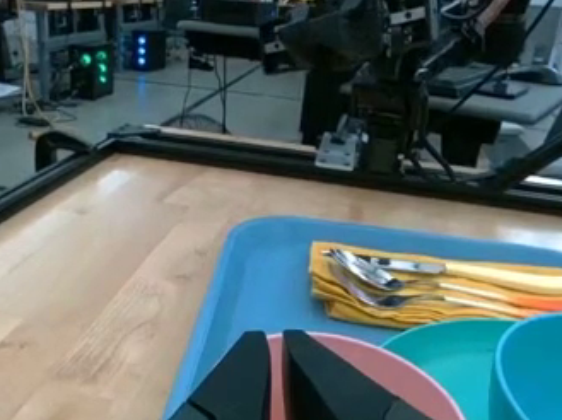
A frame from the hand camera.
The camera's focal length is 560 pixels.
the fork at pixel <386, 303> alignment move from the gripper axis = 4.7 inches right and 5.1 inches down
